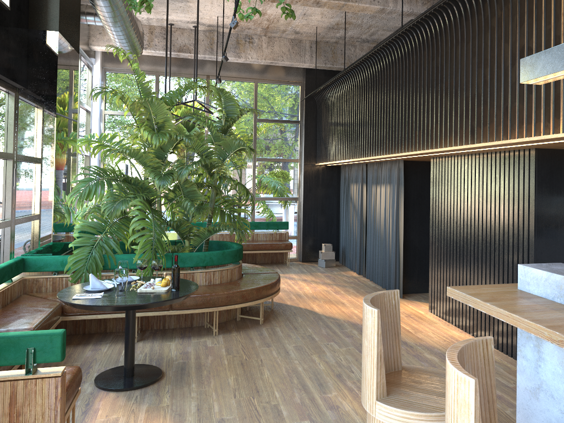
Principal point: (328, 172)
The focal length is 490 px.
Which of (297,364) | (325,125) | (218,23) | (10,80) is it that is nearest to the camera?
(297,364)

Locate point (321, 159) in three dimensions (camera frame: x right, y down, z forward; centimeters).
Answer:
(-15, -26, 996)

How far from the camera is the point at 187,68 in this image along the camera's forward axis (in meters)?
9.71

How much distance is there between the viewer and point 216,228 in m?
6.13

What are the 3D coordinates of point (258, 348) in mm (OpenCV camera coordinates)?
(-706, 1767, 4910)

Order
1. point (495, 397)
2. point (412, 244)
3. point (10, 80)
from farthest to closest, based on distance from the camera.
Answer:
1. point (412, 244)
2. point (10, 80)
3. point (495, 397)

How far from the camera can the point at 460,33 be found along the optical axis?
483 centimetres

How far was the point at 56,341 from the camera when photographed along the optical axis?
264cm

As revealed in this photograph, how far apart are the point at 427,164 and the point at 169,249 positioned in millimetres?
3977

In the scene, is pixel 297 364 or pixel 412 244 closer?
pixel 297 364

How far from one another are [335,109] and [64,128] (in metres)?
4.66

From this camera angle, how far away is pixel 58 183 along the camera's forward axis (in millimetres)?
5488

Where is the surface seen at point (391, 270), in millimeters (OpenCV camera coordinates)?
(956, 1488, 7441)

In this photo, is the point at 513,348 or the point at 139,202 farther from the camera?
the point at 139,202

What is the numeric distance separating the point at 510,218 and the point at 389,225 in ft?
9.62

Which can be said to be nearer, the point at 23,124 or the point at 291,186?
the point at 23,124

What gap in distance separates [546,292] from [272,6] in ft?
20.8

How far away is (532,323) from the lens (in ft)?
7.41

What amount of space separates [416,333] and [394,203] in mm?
2389

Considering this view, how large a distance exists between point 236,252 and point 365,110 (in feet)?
9.68

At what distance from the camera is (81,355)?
15.2ft

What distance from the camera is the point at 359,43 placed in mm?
9752

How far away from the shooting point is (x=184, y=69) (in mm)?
9688
